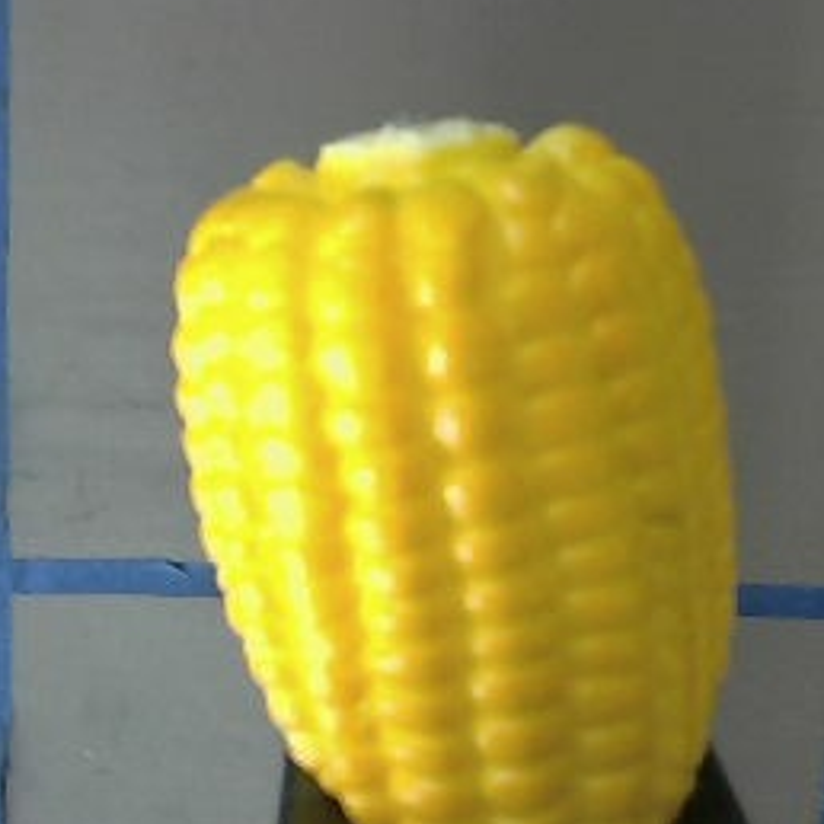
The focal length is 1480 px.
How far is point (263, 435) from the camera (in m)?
0.129
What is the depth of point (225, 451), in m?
0.133
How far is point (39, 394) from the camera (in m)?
0.393
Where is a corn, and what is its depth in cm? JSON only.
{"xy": [451, 410], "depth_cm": 12.3}
